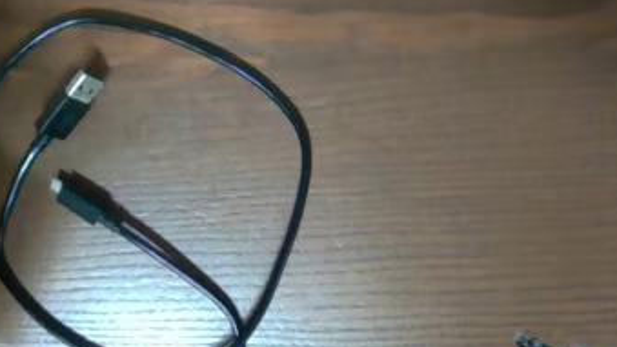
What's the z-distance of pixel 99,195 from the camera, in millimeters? 259 millimeters
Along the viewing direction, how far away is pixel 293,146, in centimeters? 26.3 centimeters
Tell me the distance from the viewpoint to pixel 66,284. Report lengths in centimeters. 26.1 centimeters
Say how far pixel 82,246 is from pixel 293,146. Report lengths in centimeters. 10.7 centimeters
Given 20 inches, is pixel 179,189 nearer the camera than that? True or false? true
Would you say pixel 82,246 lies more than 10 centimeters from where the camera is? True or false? true
